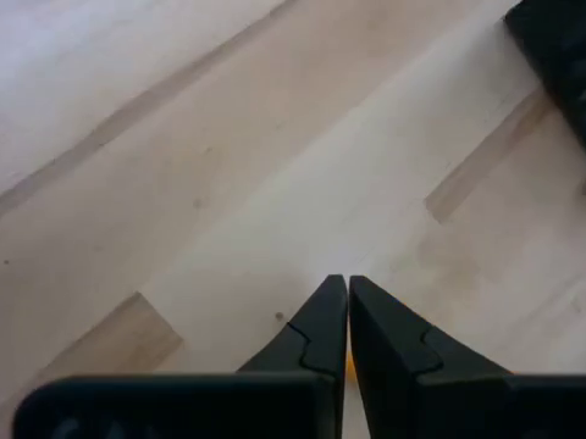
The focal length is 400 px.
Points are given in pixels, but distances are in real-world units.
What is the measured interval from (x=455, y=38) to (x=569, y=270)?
11.1 cm

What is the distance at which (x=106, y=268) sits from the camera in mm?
127

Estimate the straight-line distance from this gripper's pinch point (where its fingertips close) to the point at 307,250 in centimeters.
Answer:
3.4

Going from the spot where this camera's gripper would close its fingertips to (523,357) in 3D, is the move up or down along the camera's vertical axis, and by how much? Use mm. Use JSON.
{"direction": "down", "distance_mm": 33}

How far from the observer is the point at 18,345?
119 millimetres

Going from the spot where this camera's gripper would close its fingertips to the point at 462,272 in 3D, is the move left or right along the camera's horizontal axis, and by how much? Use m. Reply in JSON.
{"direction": "right", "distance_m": 0.050}

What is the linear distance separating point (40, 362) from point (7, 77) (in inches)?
3.57

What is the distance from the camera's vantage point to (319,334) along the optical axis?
7.0 centimetres

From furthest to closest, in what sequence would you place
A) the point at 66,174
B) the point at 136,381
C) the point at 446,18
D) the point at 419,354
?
the point at 446,18 → the point at 66,174 → the point at 419,354 → the point at 136,381

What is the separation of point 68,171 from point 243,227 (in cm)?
5.8

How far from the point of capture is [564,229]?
163 millimetres

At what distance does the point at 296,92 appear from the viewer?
0.491ft

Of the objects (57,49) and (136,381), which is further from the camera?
(57,49)

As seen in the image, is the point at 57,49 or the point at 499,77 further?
the point at 499,77

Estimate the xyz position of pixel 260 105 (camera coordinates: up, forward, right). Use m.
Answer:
(0.042, 0.146, -0.012)

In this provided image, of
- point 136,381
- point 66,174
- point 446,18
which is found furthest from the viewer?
point 446,18

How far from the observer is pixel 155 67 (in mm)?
141

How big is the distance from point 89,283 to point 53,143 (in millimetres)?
47

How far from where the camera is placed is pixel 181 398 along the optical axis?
35 millimetres

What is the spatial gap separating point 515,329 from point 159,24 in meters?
0.177

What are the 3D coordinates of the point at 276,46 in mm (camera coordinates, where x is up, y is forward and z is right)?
(66, 151, -6)

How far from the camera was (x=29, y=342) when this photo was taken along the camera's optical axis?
12.0cm

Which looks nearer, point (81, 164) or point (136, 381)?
point (136, 381)

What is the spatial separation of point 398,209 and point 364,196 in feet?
0.047

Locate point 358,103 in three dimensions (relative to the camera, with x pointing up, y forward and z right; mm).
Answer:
(45, 154, 26)

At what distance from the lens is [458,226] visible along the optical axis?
153 millimetres

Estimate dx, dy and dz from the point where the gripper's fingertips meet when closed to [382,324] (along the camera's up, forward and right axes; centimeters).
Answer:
(0.1, -3.5, 0.1)
